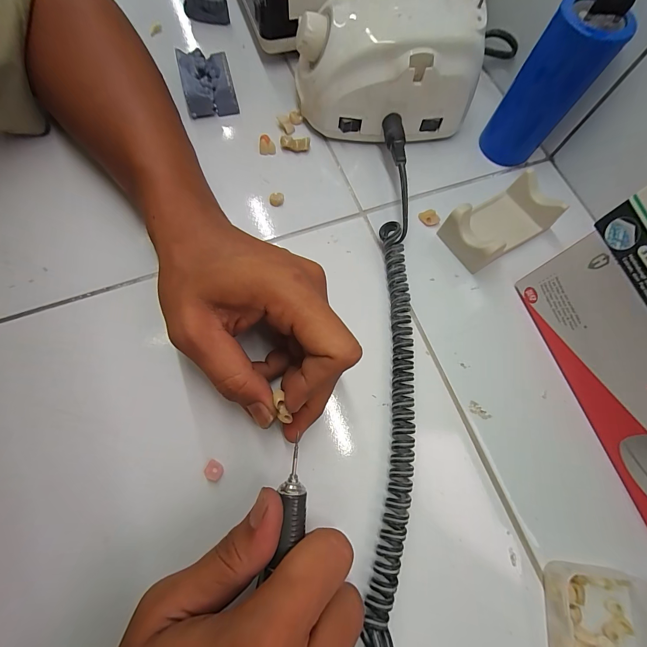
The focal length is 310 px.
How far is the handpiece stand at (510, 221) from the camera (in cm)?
24.8
